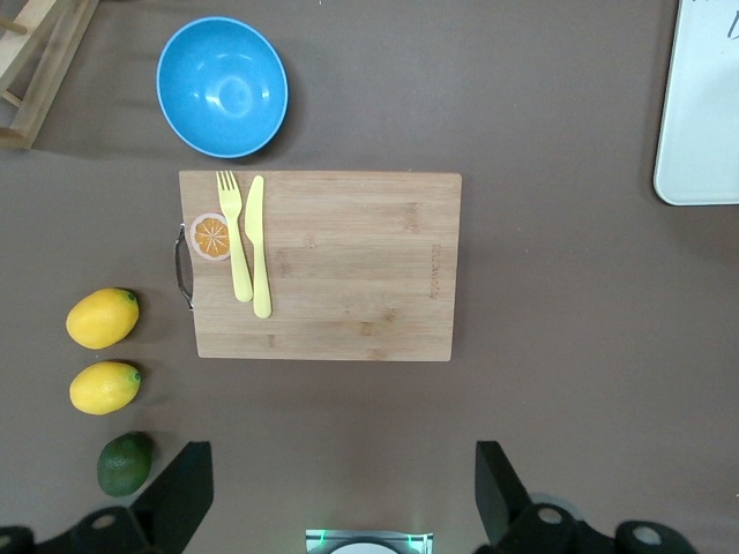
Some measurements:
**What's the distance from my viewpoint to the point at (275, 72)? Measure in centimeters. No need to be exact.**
46 cm.

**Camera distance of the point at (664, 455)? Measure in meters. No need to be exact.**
0.63 m.

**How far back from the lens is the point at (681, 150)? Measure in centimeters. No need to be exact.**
52 cm.

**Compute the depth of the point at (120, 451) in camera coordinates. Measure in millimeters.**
580 mm.

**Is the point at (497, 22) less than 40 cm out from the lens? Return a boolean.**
False

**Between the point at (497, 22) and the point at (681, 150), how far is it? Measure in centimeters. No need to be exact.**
26 cm.

